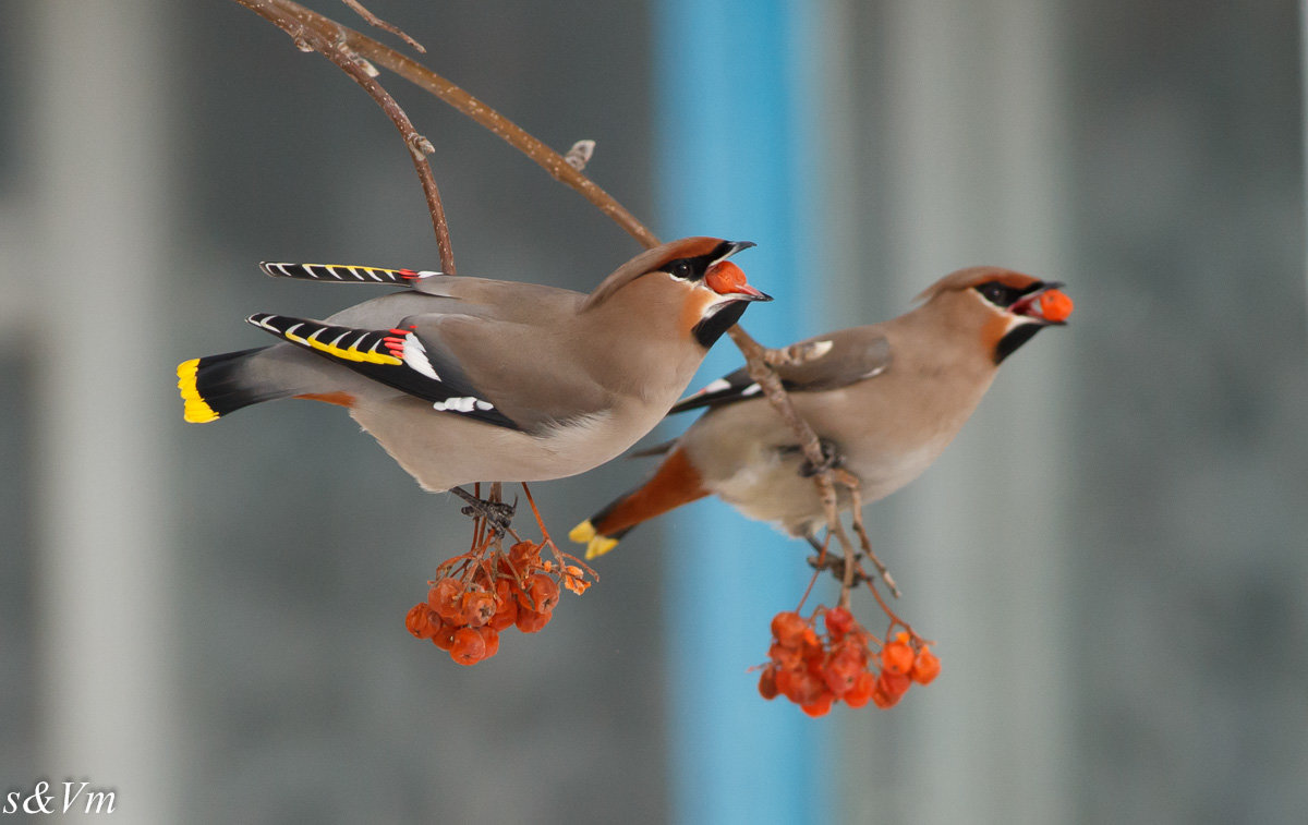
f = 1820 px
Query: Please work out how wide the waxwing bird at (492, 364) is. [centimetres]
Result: 6.0 centimetres
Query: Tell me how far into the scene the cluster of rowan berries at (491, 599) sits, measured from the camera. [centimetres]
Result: 56.1 centimetres
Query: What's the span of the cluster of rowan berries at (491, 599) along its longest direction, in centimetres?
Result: 5.7 centimetres
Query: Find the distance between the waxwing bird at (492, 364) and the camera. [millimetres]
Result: 547 millimetres
